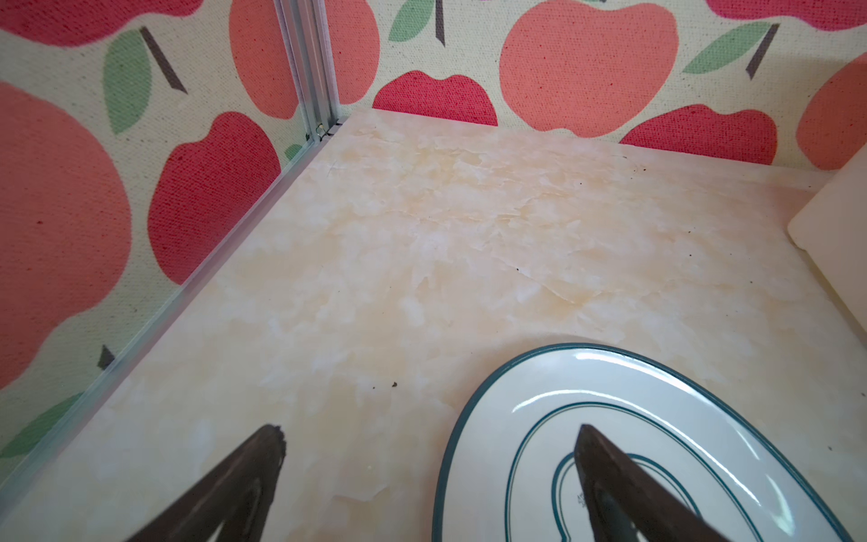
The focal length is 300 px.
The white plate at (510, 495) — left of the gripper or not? no
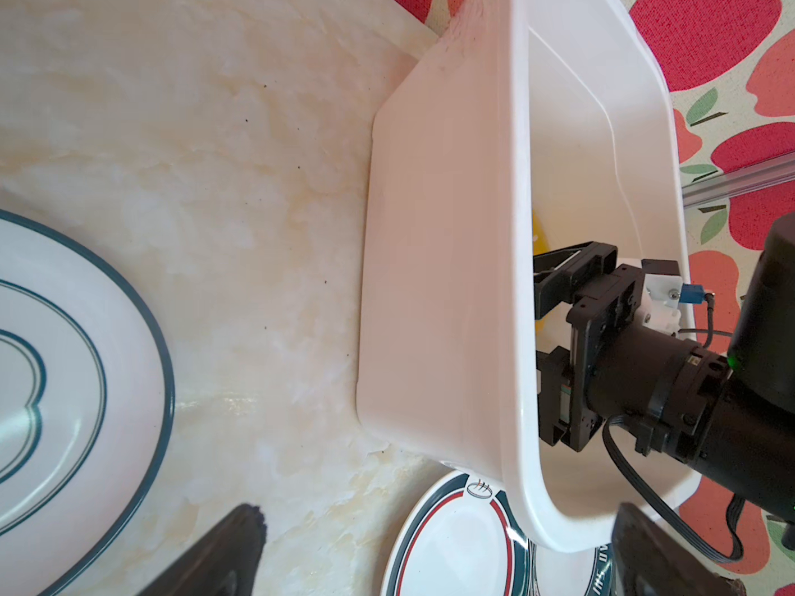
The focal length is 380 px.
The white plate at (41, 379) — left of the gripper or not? yes
